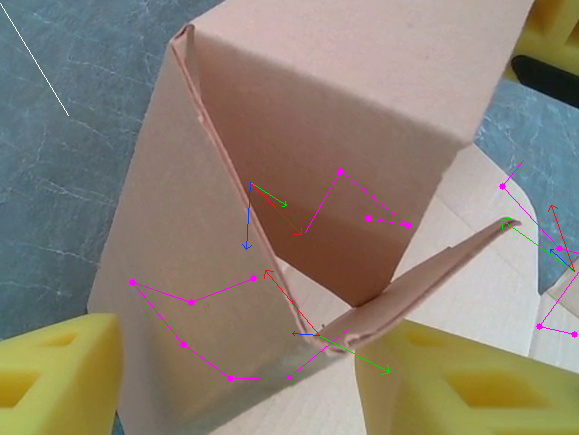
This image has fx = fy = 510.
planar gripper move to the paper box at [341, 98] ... 1.3 cm to the right, then 5.1 cm up.
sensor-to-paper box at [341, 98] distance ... 6.3 cm.
